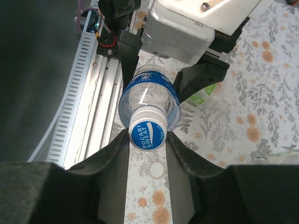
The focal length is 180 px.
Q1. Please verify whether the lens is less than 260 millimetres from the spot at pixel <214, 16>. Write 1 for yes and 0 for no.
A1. 1

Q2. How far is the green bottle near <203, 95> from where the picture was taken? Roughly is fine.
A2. 45 centimetres

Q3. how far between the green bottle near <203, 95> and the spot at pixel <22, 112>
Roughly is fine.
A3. 43 centimetres

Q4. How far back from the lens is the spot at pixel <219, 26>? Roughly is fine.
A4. 11 centimetres

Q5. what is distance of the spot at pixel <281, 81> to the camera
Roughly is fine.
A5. 56 centimetres

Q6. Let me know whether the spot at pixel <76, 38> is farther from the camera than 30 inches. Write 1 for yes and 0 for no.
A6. 0

